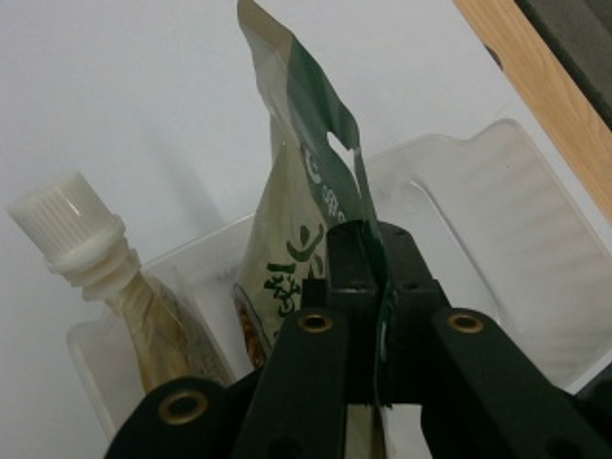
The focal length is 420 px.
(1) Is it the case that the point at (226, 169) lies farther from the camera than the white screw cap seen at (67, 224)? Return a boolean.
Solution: True
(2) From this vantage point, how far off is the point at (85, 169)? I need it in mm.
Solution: 265mm from the camera.
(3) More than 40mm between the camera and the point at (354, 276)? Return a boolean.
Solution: True
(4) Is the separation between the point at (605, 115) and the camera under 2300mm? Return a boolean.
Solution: True
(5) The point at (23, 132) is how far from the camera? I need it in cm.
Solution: Depth: 26.6cm.
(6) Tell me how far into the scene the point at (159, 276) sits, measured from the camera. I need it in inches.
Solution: Looks like 8.5in.
